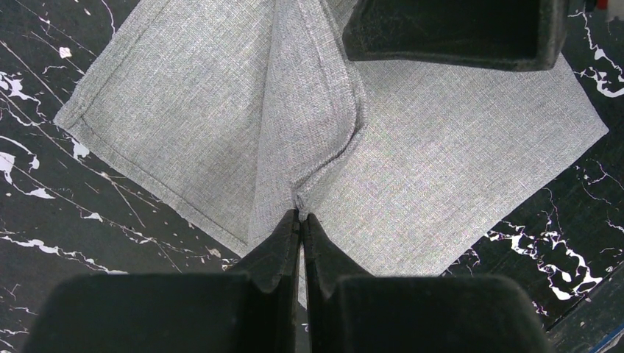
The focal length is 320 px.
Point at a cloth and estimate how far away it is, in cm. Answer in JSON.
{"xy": [224, 106], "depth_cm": 19.6}
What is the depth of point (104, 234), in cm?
21.6
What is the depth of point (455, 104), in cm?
21.1
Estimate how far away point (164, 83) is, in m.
0.187
